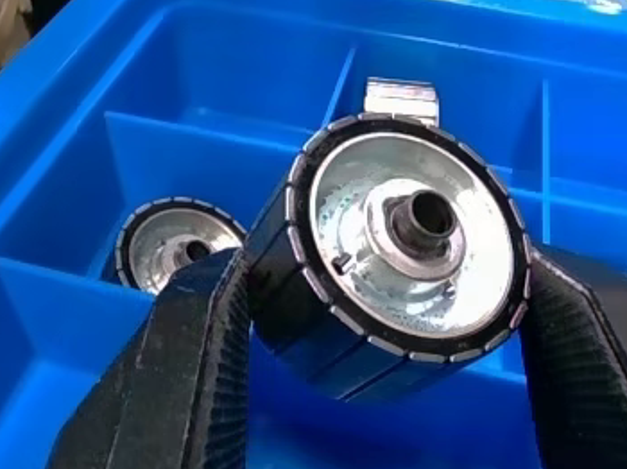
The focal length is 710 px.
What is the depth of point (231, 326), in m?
0.08
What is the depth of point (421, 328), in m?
0.08
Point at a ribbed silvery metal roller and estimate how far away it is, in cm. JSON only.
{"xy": [387, 253], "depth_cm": 8.6}
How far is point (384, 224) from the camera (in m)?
0.09
